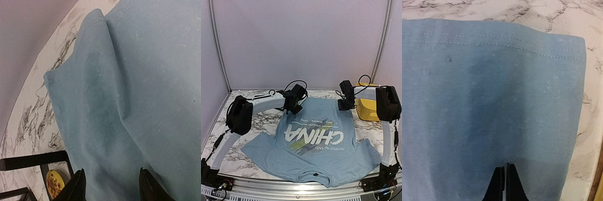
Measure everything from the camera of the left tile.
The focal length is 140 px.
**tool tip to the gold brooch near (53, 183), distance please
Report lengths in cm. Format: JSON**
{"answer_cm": 9.6}

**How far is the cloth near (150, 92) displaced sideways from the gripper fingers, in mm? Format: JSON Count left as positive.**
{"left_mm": -31}

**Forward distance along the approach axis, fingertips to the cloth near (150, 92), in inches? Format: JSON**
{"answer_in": 1.7}

